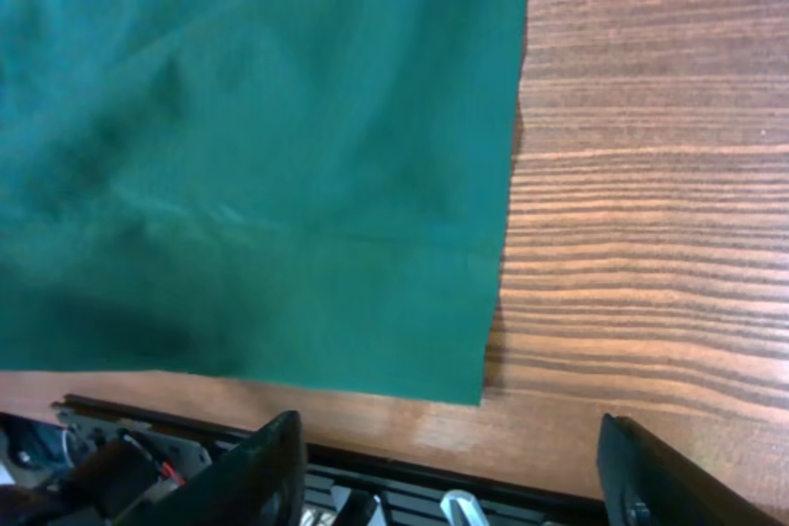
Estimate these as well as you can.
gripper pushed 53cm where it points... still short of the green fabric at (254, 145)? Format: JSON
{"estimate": false}
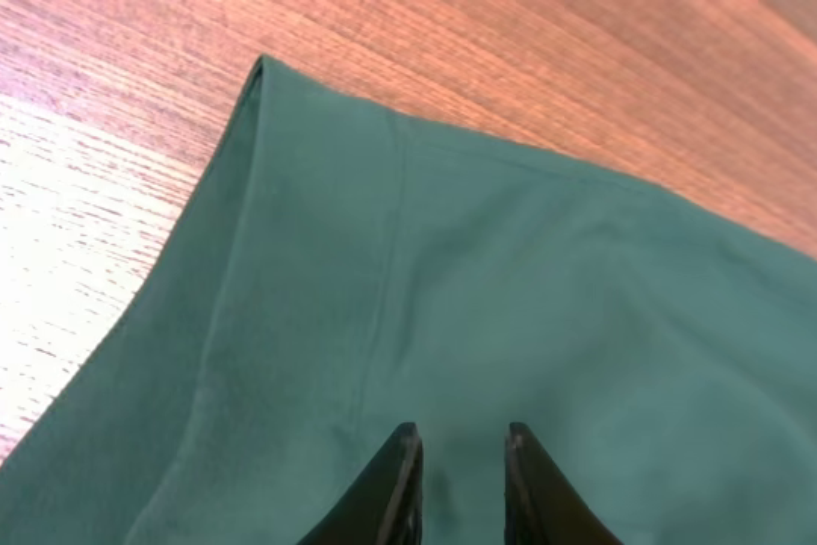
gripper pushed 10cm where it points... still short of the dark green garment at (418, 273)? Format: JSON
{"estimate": false}
